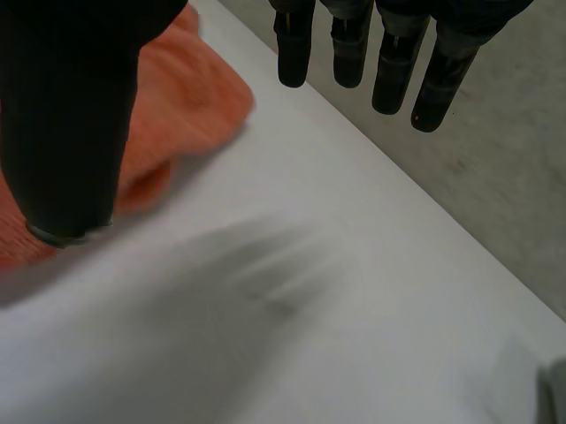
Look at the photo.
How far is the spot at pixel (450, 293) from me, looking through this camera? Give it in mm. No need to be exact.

Approx. 402 millimeters

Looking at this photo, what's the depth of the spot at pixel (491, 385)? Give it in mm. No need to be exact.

Approx. 315 millimeters

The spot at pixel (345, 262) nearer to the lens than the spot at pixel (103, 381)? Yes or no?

No

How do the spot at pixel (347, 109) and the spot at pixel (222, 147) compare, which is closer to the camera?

The spot at pixel (222, 147)

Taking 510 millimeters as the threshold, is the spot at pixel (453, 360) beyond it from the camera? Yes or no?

No

